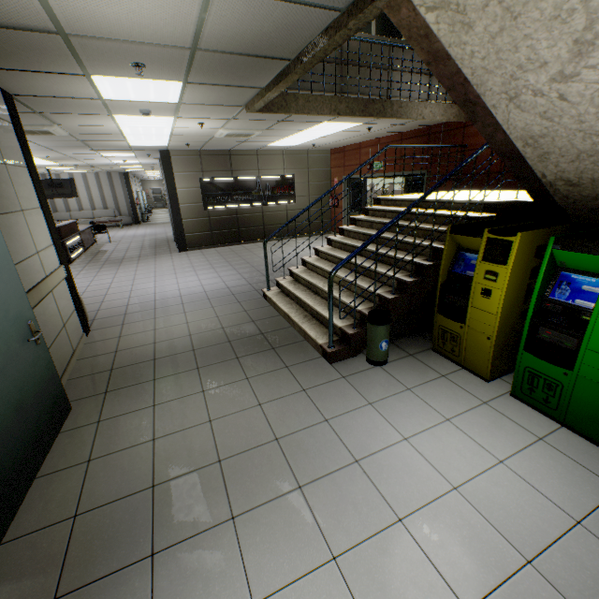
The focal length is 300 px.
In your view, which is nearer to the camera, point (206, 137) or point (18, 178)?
point (18, 178)

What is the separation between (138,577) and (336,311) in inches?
130

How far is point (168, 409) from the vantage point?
3.07 m

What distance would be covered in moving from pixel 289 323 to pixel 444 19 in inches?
150

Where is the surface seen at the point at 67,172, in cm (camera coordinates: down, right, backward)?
(-734, -1341, -1734)

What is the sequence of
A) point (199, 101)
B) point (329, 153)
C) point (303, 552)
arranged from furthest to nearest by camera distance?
point (329, 153)
point (199, 101)
point (303, 552)

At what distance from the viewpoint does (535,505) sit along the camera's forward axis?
2021 mm

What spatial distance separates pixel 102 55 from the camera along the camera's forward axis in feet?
9.14

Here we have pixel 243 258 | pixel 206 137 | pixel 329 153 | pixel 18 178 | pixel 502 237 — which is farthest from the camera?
pixel 329 153

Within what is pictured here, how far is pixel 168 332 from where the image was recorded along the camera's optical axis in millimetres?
4727

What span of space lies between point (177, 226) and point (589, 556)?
11.2 m

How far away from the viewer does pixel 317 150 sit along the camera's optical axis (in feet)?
38.1

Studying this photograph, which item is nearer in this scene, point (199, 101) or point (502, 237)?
point (502, 237)

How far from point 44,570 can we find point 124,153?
11398mm

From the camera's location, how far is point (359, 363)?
12.1 ft

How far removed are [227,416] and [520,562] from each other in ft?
7.73

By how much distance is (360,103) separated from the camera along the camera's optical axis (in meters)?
5.49

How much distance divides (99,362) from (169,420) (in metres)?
1.79

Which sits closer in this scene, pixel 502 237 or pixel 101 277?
pixel 502 237

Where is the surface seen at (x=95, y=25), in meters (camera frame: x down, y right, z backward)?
(-2.09, -1.55, -2.28)

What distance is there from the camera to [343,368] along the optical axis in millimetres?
3609

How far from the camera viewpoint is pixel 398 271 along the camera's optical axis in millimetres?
3805

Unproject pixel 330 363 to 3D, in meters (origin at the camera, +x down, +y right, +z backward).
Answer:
(0.79, 0.39, -3.70)
